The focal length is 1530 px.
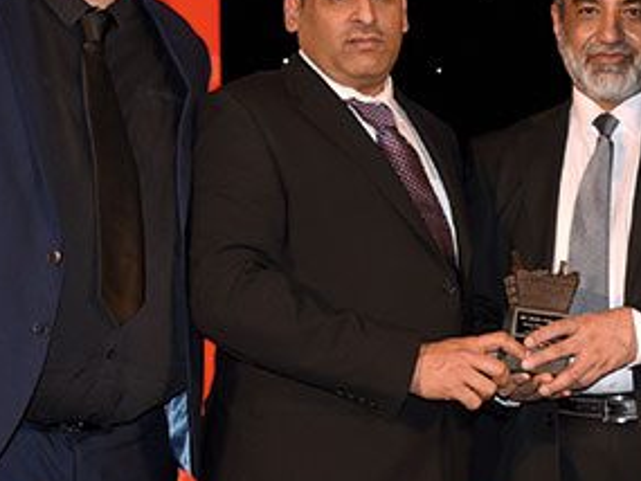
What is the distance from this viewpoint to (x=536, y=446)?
2940 millimetres

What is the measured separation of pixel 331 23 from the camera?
3.10m

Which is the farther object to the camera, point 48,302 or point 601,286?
point 601,286

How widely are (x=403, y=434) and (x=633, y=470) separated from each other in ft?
1.47

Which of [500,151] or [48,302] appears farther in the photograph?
[500,151]

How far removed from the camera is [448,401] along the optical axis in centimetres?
287

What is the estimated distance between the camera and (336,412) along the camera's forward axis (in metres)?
2.85

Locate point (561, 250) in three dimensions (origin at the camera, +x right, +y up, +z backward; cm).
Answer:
(48, -2, -306)

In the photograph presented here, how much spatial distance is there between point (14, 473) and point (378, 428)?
26.1 inches

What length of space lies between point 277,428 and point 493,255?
0.60m

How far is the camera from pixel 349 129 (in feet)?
9.64

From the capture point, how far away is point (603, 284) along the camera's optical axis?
3008 mm

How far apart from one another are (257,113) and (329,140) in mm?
144

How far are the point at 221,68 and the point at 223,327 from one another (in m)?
1.51

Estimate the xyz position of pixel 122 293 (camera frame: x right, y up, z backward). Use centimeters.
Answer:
(-33, -9, -263)

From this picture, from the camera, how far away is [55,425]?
260cm

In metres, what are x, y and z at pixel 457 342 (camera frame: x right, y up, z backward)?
(0.25, -0.19, -2.78)

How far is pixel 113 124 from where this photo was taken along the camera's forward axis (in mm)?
2710

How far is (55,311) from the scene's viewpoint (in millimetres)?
2551

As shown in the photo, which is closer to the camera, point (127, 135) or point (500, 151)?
point (127, 135)

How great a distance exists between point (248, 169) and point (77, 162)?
34cm
